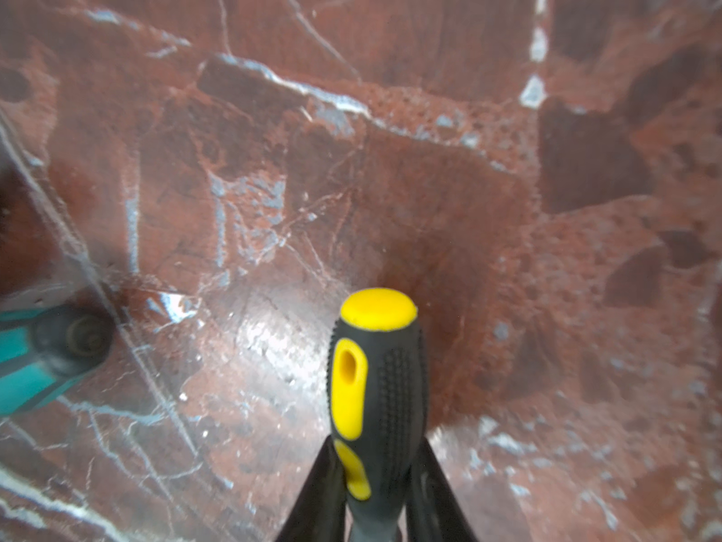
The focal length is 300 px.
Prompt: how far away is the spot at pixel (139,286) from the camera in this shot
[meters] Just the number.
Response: 0.106

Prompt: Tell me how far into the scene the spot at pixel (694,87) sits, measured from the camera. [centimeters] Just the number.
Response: 6.6

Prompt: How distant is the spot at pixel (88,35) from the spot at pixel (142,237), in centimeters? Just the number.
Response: 5.4

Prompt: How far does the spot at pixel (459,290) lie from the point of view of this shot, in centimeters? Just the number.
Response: 8.6

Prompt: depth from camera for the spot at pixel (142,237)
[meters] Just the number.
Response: 0.101

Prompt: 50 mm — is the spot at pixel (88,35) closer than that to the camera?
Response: no

